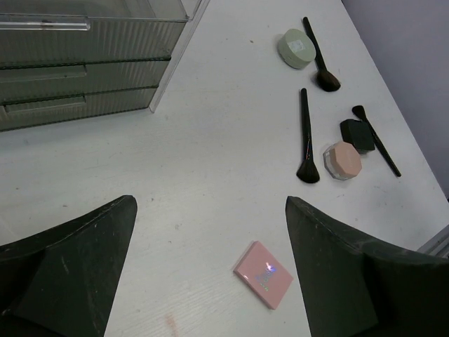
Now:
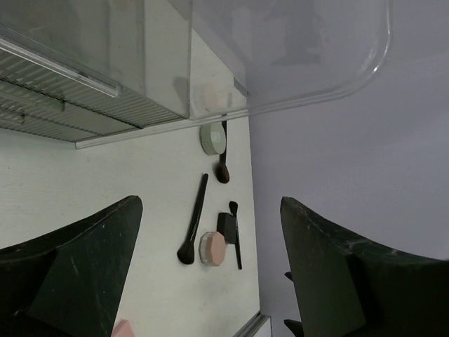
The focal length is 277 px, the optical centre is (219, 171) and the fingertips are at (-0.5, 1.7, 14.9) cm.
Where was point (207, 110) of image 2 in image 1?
out of view
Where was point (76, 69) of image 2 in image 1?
[39, 19]
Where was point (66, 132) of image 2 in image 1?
[129, 98]
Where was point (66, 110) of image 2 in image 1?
[93, 72]
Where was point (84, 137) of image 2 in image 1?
[149, 98]
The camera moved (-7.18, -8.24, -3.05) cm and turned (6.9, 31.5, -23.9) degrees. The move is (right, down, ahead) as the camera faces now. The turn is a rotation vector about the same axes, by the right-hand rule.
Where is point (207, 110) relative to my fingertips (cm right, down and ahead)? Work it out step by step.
In image 1: out of view, so can't triangulate
Depth ≈ 25.2 cm
Right of the camera = (x − centre x) × depth / focal length = (207 − 219) × 25.2 / 277 = -1.1 cm
Down from the camera = (y − centre y) × depth / focal length = (110 − 171) × 25.2 / 277 = -5.5 cm
Offset = (right, down, depth) − fingertips = (-1.1, -5.5, 25.2) − (-0.5, 1.7, 14.9) = (-0.6, -7.2, 10.3) cm
Between the fingers? no
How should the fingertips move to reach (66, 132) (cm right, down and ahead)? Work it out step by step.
In image 1: (129, 98)
Lens distortion: small
With the camera's turn undone = (129, 98) rotated by (-6.9, -31.5, 23.9) degrees = (-35, 33)
Parallax in x = -35 − 66 = -101 px
Pixels from centre = -35 − 219 = -254 px
Depth = (focal length × move right − pixels from centre × move ahead) / parallax = (277 × (-7.18) − (-254) × (-3.05)) / (-101) = (-1988.86 − 774.7) / (-101) = -2763.56 / (-101) = 27.4 cm
Right of the camera = (x − centre x) × depth / focal length = (66 − 219) × 27.4 / 277 = -15.1 cm
Down from the camera = (y − centre y) × depth / focal length = (132 − 171) × 27.4 / 277 = -3.9 cm
Offset = (right, down, depth) − fingertips = (-15.1, -3.9, 27.4) − (-0.5, 1.7, 14.9) = (-14.6, -5.6, 12.5) cm
Between the fingers? no
